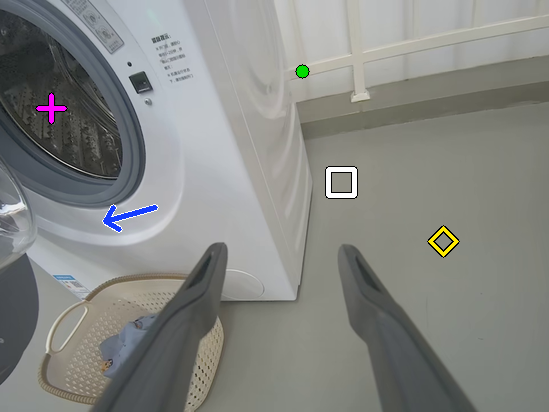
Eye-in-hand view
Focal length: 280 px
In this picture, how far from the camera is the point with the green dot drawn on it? Roughly 99.2 cm.
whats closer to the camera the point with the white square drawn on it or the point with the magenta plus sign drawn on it The point with the magenta plus sign drawn on it.
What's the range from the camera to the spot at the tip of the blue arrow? Roughly 50.1 cm.
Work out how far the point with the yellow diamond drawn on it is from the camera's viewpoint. Roughly 57.2 cm.
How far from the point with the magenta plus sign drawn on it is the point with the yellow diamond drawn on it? Roughly 83.5 cm.
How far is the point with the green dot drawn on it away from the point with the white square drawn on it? Roughly 45.3 cm.
